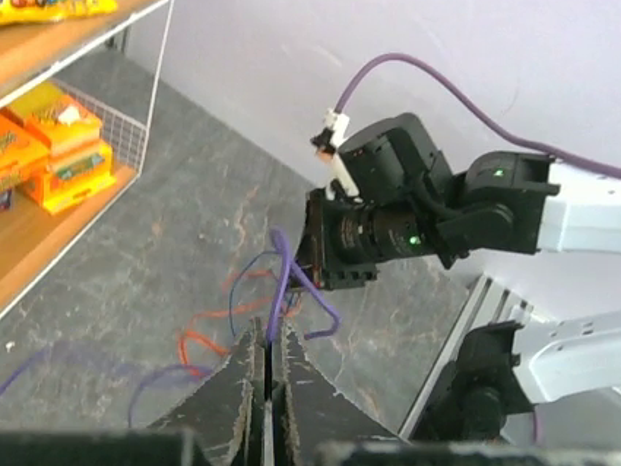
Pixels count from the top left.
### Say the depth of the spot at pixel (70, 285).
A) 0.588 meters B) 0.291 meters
A)

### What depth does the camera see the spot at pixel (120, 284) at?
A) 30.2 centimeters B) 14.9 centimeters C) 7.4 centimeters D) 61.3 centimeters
D)

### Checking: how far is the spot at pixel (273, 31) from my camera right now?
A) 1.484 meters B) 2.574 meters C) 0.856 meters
C)

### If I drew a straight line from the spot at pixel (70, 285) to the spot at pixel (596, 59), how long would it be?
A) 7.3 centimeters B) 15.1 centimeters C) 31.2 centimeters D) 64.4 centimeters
D)

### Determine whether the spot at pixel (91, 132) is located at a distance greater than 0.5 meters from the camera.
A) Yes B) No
A)

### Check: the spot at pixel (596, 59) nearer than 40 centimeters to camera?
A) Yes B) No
B)

